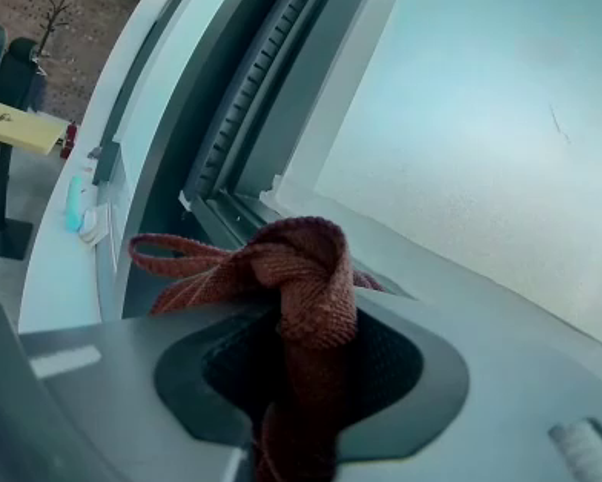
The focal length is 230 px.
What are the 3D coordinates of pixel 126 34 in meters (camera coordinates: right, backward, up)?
(-1.839, -1.416, 1.900)

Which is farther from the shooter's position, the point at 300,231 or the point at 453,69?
the point at 453,69

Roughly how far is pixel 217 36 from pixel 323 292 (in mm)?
251

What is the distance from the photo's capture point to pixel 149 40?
132.0 centimetres

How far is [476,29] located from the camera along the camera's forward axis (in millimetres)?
115

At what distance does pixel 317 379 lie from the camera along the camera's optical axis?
0.090 metres

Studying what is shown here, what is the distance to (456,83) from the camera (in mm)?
137

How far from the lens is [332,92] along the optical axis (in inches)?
8.47

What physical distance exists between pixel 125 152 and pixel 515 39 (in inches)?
64.44

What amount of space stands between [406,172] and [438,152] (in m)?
0.030

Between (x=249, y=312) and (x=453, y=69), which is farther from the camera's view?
(x=453, y=69)

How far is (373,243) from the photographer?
0.189 metres

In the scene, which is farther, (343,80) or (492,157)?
(343,80)

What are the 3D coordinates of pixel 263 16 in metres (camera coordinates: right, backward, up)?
(-0.044, -0.166, 0.226)

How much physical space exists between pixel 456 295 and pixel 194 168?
0.253 meters

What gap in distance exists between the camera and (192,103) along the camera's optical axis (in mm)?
191

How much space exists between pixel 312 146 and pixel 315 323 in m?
0.197

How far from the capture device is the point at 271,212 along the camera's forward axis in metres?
0.233

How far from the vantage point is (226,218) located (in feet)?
0.665

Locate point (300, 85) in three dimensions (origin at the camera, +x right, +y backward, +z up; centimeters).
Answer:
(-0.3, -20.3, 15.9)
